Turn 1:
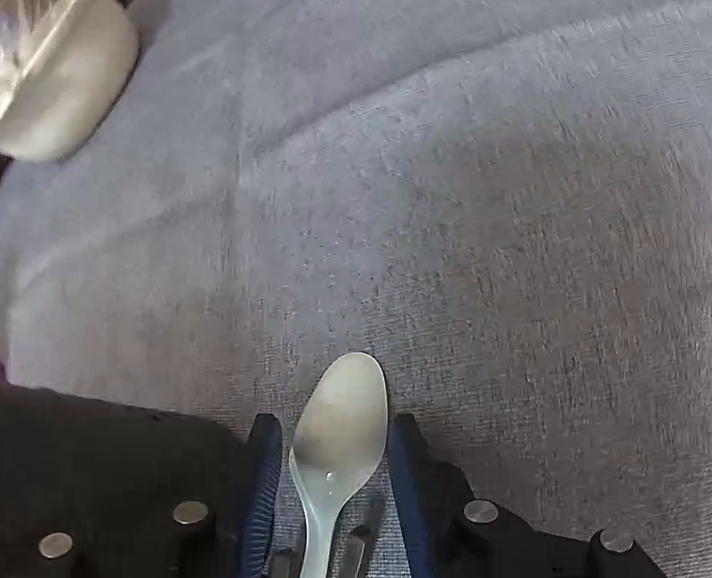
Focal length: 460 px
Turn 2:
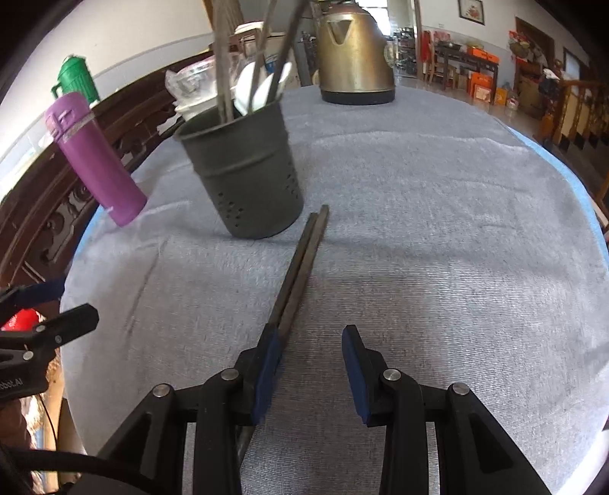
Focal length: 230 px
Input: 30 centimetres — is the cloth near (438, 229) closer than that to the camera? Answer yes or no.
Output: Yes
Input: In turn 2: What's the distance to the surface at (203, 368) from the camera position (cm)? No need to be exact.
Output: Approx. 13 centimetres
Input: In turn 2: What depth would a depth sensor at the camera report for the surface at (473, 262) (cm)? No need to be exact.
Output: Approx. 14 centimetres
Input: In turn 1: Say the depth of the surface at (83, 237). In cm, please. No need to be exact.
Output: Approx. 26 centimetres
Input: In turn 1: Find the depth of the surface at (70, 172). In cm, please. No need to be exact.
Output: Approx. 31 centimetres
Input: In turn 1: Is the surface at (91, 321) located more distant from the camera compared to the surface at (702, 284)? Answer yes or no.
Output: Yes
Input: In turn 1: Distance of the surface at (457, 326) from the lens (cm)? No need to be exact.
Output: Approx. 13 centimetres
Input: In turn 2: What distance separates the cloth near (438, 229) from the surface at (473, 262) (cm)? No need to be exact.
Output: Approx. 4 centimetres
